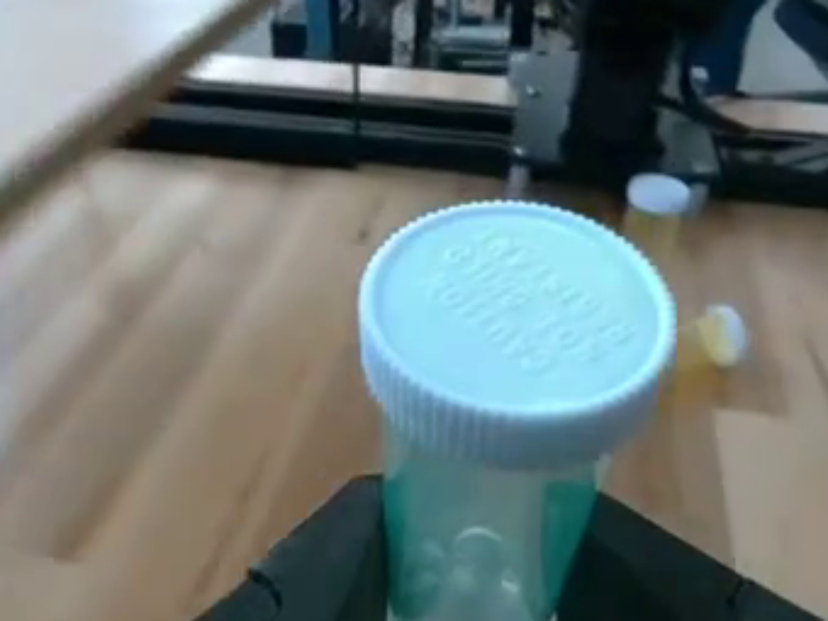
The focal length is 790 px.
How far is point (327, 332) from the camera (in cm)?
36.9
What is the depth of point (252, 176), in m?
0.491
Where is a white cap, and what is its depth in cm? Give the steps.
Position in the image: (515, 303)
Edges: (361, 334), (673, 334)
Span in pixels = 673 - 361 = 312 px
Physical span ≈ 2.7 cm
Distance from the camera = focal length · physical span / span in pixels = 790 · 2.7 / 312 = 6.8 cm
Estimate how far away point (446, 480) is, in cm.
7.5
